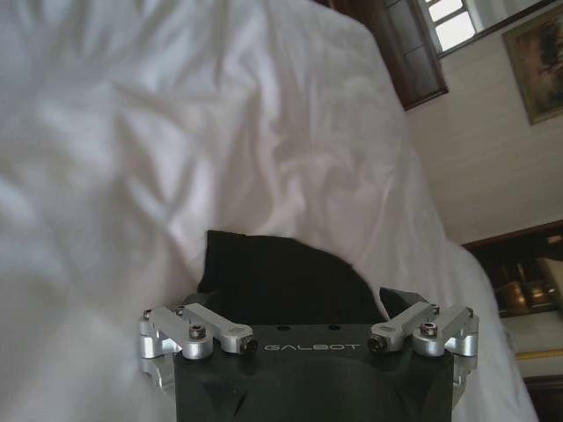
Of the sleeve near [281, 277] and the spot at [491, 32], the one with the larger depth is the spot at [491, 32].
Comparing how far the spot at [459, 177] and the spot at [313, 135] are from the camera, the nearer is the spot at [313, 135].
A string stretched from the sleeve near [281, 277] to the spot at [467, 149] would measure three hundred fifty centimetres.
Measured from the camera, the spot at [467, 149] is three hundred twenty-three centimetres away.
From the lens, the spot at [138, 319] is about sixteen centimetres away.
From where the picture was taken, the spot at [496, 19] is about two hundred seventy-four centimetres away.
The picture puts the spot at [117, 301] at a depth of fifteen centimetres.
